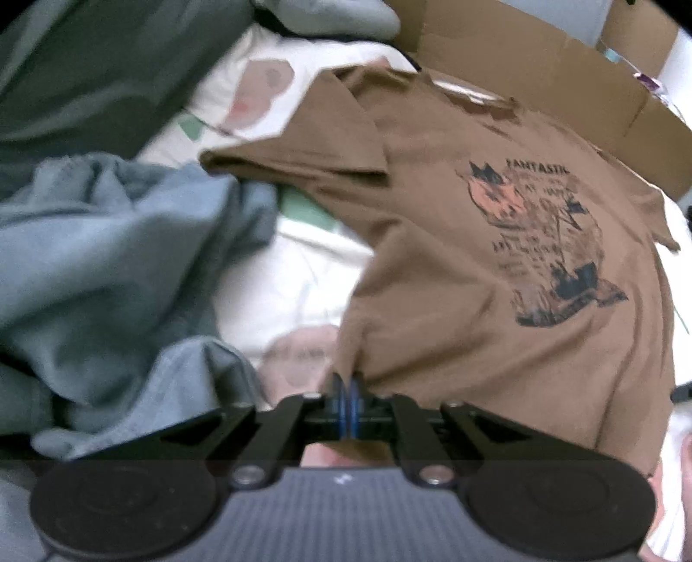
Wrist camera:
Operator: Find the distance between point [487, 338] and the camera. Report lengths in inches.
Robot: ~9.3 in.
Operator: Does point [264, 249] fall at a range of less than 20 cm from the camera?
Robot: No.
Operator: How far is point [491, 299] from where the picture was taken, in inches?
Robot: ~9.9 in.
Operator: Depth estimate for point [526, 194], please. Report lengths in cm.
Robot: ~32.5 cm.
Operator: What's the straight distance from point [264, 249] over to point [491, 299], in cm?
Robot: ~19.8 cm.
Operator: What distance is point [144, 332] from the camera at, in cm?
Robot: ~18.9 cm.
